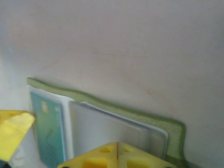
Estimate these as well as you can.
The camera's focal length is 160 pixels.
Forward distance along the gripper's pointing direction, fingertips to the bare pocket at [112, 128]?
0.019 m
